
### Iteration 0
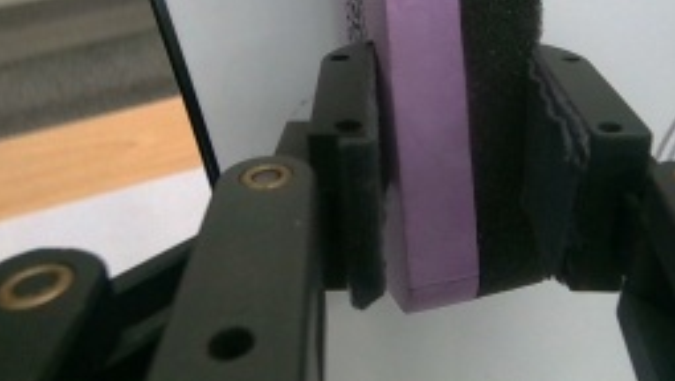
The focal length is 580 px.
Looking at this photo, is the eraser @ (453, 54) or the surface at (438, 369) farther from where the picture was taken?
The surface at (438, 369).
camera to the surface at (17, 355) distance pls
About 57 millimeters.
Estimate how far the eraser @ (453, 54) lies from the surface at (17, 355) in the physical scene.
About 77 millimeters.

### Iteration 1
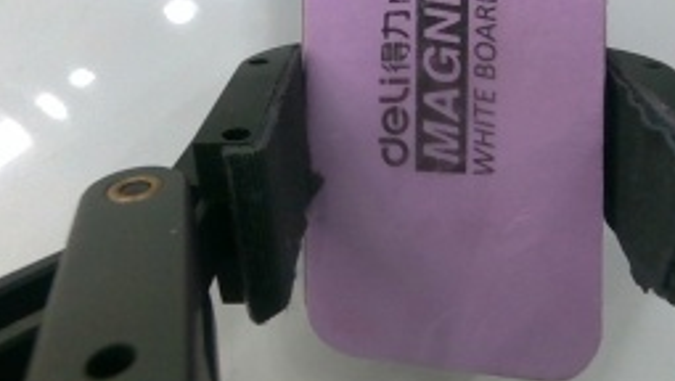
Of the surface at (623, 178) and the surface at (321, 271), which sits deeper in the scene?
The surface at (321, 271).
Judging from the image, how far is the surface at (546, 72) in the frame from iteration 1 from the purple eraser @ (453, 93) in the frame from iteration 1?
About 16 millimeters.
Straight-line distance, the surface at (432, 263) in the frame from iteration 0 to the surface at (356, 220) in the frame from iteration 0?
About 32 millimeters.
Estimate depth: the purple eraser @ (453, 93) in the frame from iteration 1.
About 99 millimeters.
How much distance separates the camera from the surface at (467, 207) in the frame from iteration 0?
About 108 millimeters.
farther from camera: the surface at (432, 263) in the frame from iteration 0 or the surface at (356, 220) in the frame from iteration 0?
The surface at (432, 263) in the frame from iteration 0.
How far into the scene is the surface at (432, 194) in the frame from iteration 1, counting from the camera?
About 103 millimeters.
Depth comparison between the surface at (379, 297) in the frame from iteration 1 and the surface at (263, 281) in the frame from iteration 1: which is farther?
The surface at (379, 297) in the frame from iteration 1.
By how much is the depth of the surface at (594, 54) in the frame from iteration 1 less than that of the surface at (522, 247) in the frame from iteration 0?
21 millimeters.
